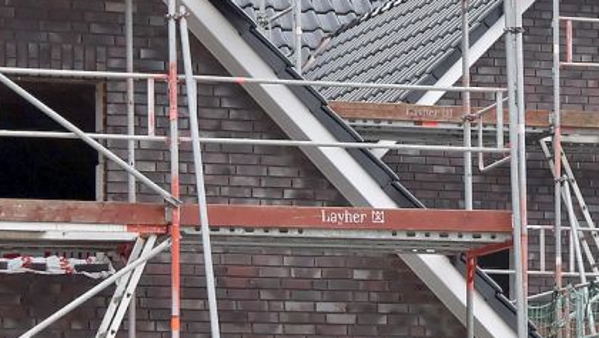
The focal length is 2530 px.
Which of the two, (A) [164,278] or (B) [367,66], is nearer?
(A) [164,278]

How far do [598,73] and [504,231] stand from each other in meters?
6.49

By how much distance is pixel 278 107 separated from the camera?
1745 cm

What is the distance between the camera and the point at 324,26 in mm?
25810

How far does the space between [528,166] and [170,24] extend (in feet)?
22.8

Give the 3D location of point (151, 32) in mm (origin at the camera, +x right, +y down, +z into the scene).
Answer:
(-1018, -946, 17561)

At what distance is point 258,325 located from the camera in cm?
1745

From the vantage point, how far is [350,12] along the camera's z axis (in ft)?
86.7

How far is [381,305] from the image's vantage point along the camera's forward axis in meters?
17.6

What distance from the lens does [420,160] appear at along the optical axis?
21698 millimetres

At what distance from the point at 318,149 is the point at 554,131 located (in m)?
3.81

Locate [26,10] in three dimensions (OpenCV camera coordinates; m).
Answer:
(-1.86, -1.08, 17.42)

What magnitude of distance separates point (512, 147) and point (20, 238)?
318cm

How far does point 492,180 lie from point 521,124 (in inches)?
229

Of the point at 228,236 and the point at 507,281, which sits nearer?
the point at 228,236

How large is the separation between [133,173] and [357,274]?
2.45 metres

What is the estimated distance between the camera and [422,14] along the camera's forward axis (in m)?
24.0

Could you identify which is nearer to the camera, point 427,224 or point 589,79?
point 427,224

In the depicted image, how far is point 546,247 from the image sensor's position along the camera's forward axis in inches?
874

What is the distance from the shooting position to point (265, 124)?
17.6 metres

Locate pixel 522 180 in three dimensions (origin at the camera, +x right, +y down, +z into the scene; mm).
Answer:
(1440, 73, 16276)
